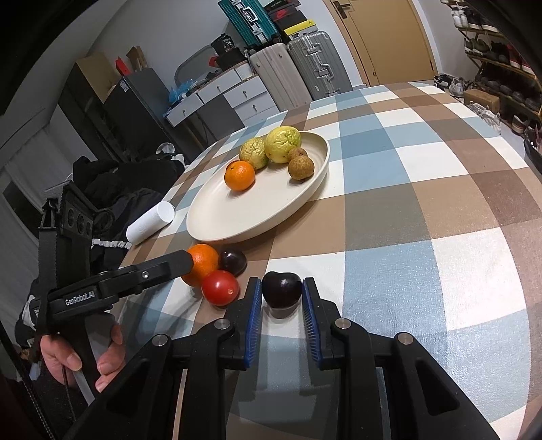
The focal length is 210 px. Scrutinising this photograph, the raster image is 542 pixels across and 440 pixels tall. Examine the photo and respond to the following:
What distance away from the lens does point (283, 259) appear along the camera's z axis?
17.3 centimetres

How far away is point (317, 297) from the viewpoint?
0.314 ft

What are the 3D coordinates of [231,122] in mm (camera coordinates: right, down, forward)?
(-574, -1284, 2089)

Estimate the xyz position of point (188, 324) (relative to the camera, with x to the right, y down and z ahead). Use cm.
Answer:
(-8.8, 8.5, 17.2)

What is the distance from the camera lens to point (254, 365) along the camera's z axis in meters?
0.122

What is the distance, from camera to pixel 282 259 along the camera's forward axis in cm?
17.3

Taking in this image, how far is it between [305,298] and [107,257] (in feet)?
2.675

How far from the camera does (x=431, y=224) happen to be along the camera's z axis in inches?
4.96

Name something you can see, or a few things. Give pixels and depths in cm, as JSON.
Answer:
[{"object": "dark plum", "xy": [282, 289], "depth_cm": 11.7}, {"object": "plate", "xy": [237, 217], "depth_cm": 24.2}]

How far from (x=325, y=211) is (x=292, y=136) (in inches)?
4.74

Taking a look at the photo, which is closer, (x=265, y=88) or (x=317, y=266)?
(x=317, y=266)

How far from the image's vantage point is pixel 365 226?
0.508 feet

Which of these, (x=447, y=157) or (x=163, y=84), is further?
(x=163, y=84)

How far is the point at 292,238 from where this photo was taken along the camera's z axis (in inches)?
7.23

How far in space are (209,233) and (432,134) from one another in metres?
0.302

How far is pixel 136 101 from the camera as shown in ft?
4.504

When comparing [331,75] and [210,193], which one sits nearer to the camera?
[210,193]

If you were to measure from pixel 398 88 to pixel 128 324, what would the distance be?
2.195 feet
